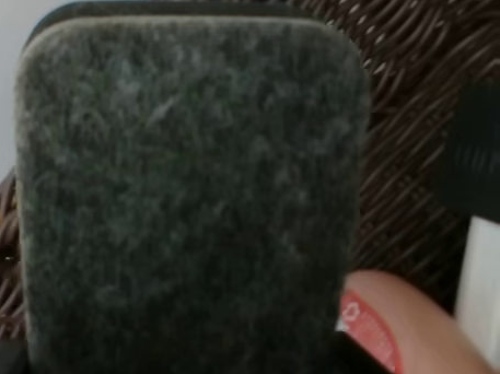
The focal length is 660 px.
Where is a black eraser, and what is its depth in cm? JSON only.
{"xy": [188, 224], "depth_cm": 10.2}
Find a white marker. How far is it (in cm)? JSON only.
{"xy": [480, 283], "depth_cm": 19.1}
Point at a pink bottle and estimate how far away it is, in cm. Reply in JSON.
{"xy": [411, 338], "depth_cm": 17.8}
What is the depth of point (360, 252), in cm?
23.0
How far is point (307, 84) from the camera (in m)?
0.096
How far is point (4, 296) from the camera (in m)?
0.228
